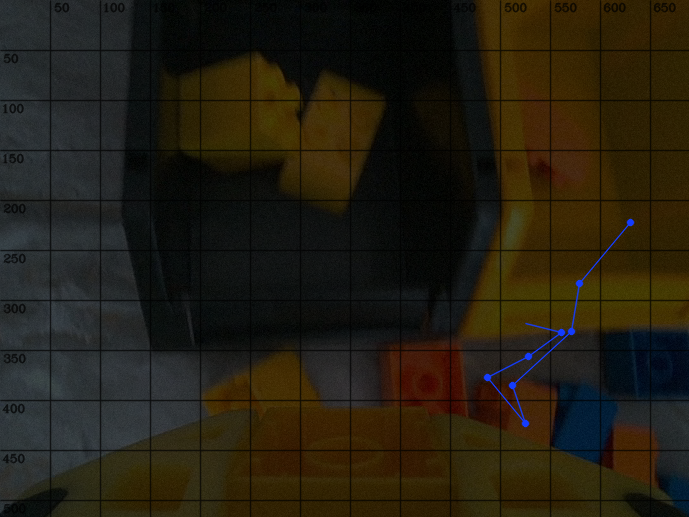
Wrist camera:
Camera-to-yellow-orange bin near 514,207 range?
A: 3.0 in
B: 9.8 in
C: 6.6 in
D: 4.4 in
C: 6.6 in

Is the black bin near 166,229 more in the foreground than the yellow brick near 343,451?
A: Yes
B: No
B: No

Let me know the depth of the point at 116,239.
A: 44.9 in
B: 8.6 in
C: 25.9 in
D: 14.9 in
B: 8.6 in

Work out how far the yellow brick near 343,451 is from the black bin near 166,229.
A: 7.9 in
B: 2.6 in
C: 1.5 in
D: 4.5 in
D: 4.5 in

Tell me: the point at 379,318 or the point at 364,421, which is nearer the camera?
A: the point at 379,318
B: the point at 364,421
B: the point at 364,421

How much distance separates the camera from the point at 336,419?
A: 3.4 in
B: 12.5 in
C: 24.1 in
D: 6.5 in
A: 3.4 in

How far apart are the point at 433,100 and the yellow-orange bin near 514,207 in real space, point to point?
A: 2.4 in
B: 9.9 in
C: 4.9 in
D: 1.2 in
A: 2.4 in

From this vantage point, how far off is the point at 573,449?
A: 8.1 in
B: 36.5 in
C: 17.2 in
A: 8.1 in

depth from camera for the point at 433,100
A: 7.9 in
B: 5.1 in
A: 7.9 in

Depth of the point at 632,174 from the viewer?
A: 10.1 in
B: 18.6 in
A: 10.1 in

